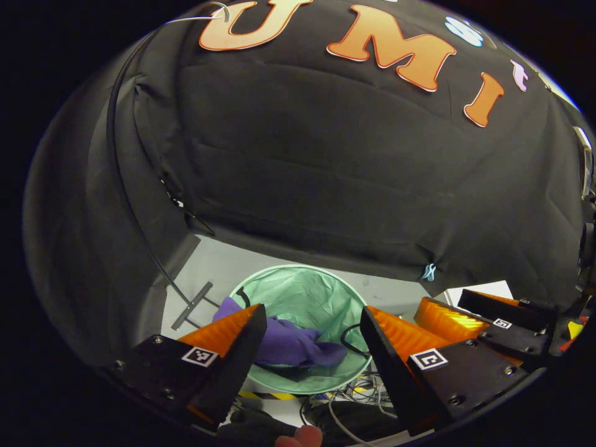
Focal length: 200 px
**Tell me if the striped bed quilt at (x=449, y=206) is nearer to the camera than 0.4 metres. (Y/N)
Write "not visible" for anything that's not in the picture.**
not visible

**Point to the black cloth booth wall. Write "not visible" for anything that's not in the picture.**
(x=355, y=174)

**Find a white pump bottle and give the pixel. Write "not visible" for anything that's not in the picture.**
not visible

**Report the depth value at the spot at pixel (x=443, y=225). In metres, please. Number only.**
0.663

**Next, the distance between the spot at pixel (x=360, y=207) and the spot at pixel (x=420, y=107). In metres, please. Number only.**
0.459

